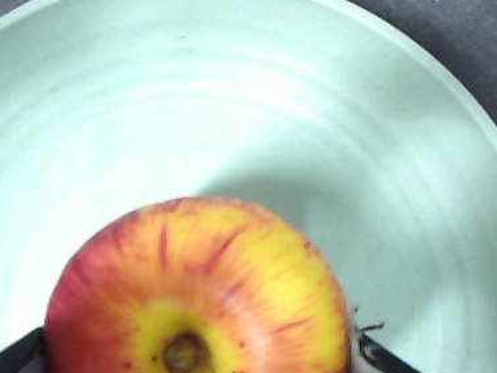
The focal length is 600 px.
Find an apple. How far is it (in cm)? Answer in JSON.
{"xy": [196, 324], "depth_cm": 11.9}
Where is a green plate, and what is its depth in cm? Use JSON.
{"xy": [133, 88], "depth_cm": 18.3}
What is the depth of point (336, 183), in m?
0.178
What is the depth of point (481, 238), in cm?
16.1
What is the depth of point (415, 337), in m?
0.173
